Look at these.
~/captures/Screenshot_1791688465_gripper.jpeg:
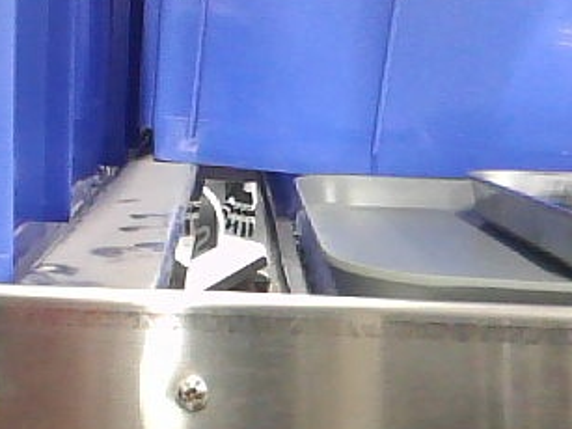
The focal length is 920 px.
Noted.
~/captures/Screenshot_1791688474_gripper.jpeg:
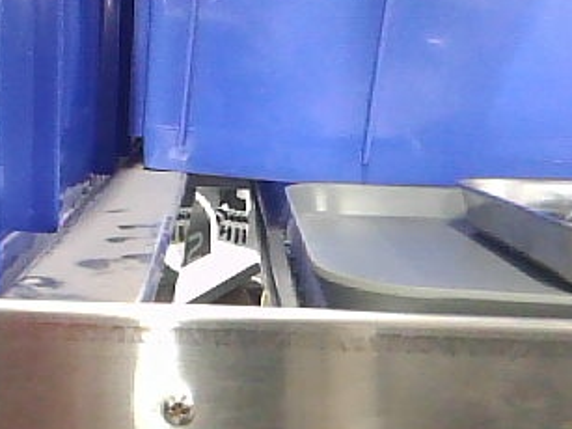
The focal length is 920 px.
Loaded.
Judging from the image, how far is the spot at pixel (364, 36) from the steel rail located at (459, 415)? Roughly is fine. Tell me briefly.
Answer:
~293mm
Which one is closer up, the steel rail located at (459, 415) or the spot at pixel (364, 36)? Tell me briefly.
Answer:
The steel rail located at (459, 415).
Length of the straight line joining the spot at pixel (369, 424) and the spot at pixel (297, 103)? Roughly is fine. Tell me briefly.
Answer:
Close to 287mm.
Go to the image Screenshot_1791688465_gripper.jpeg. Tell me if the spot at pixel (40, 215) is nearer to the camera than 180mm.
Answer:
no
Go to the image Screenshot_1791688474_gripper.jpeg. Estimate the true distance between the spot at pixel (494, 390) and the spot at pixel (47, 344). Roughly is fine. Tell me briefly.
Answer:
Somewhere around 114mm.
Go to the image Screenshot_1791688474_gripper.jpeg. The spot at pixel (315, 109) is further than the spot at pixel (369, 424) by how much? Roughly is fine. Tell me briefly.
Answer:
Approximately 266mm.
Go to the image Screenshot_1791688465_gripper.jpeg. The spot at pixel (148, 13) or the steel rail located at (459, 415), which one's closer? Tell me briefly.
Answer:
The steel rail located at (459, 415) is closer.
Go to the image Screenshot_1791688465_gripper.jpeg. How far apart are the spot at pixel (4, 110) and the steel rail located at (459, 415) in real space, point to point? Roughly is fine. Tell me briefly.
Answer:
Estimated: 146mm.
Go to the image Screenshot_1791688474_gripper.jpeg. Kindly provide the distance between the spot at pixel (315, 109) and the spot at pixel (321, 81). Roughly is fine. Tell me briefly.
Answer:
The distance is about 15mm.
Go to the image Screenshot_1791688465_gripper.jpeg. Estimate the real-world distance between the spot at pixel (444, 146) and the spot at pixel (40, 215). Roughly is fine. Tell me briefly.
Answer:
I'd say 287mm.
